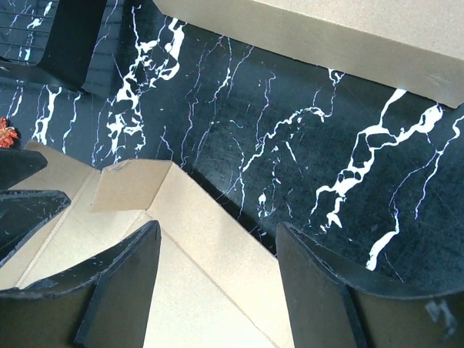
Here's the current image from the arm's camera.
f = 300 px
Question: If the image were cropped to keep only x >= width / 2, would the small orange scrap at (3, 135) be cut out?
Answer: Yes

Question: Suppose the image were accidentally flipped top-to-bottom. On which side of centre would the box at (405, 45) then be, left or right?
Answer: Right

